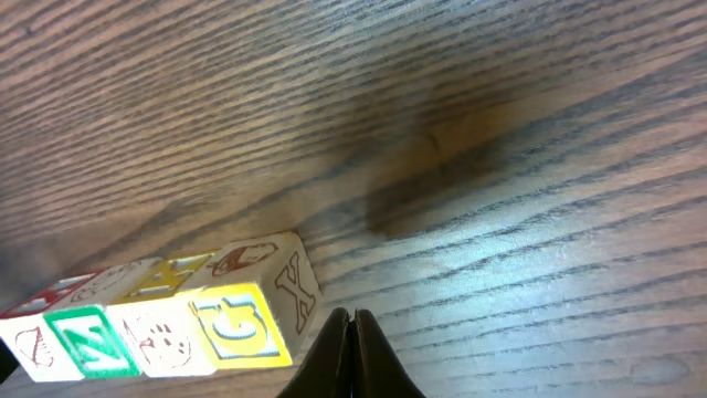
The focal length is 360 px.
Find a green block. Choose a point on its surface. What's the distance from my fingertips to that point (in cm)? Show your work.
Where the fingertips would meet: pixel (349, 329), depth ≈ 9.5 cm
Green block: pixel (80, 325), depth ≈ 12.0 cm
Forward = object depth - fingertip depth = 12.0 - 9.5 = 2.5 cm
Right of the fingertips ≈ -9.1 cm
Down from the fingertips ≈ 0.9 cm
Straight-line distance = √(forward² + right² + down²) = √(2.5² + (-9.1)² + 0.9²) = 9.5 cm
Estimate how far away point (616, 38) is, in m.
0.083
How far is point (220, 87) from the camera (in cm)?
11.0
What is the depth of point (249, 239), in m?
0.129
